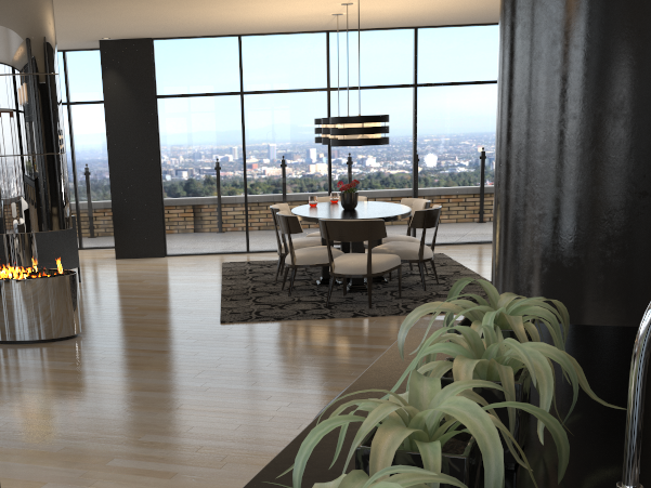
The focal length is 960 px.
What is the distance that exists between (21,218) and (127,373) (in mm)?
1732

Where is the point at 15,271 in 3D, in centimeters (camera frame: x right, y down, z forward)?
(-248, 20, 755)

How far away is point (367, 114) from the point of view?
1274cm

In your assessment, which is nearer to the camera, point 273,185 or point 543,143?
point 543,143

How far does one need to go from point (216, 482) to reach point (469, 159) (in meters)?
9.08

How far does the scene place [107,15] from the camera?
384 inches

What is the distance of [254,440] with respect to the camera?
5030 mm

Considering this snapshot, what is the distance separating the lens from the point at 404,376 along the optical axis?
1.73 metres

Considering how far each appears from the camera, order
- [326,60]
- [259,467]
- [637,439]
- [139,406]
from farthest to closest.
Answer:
[326,60]
[139,406]
[259,467]
[637,439]

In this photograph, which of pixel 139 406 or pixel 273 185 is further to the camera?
pixel 273 185

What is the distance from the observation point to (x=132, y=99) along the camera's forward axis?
12.4 meters

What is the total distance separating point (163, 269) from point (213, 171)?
177 cm

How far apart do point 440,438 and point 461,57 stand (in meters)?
11.9

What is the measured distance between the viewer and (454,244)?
13.0 metres

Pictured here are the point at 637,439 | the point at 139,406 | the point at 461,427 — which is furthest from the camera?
the point at 139,406

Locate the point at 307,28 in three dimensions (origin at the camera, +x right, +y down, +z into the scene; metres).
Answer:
(-0.25, -2.58, 12.18)

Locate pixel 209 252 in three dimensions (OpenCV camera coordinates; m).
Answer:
(-1.54, 0.11, 12.77)

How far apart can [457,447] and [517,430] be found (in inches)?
11.4

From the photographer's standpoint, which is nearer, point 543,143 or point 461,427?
point 461,427

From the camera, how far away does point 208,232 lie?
502 inches

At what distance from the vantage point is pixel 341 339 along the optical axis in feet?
24.5

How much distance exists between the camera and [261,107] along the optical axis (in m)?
12.6

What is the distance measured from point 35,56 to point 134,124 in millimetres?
5054
